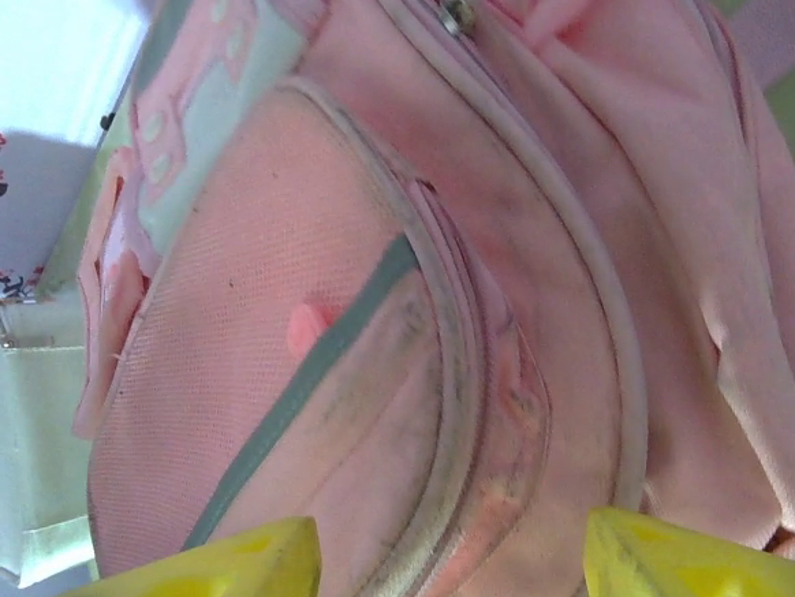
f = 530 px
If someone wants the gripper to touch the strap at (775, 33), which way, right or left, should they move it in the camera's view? Right.
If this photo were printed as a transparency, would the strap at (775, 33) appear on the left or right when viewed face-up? Right.
